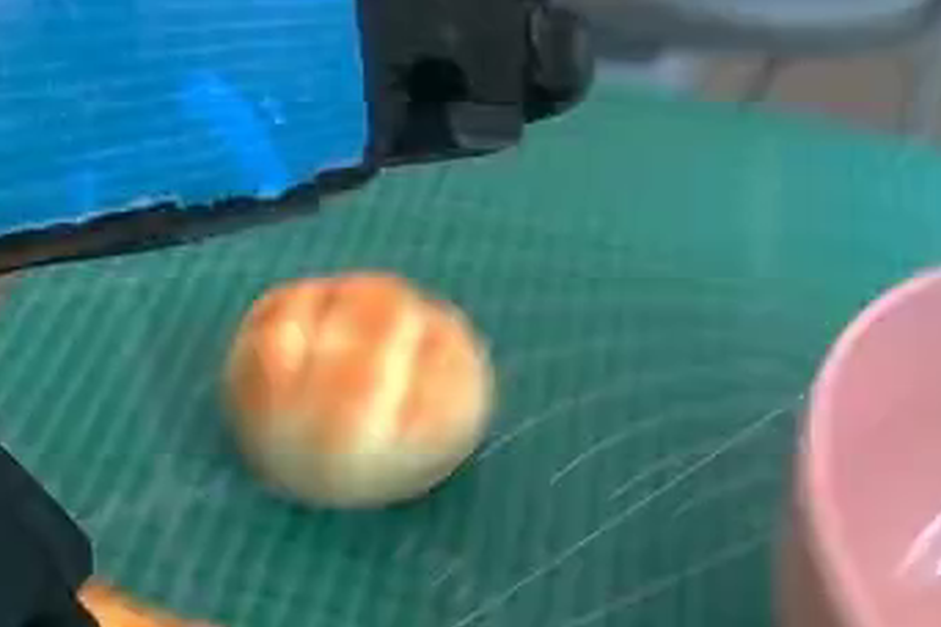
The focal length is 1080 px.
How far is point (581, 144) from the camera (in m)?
0.45
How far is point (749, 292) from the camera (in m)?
0.40
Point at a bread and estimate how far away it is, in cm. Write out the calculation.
Pixel: (359, 378)
Edges: (226, 407), (491, 373)
Size in the image = √((491 - 226)² + (407 - 373)²) = 267 px
Physical size ≈ 7.7 cm
Distance = focal length × physical size / size in the image = 1080 × 7.7 / 267 = 31.1 cm
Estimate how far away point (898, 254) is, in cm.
42.1
